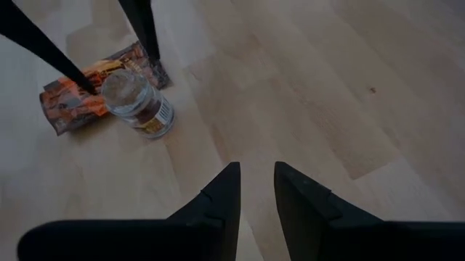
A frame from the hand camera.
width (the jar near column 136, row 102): 3.6 cm
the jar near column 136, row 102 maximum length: 6.8 cm
